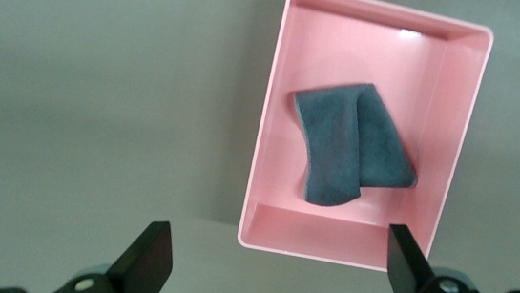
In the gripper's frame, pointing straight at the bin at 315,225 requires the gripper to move down.
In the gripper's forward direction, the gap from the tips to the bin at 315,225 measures 34.8 cm.
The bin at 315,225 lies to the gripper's right.
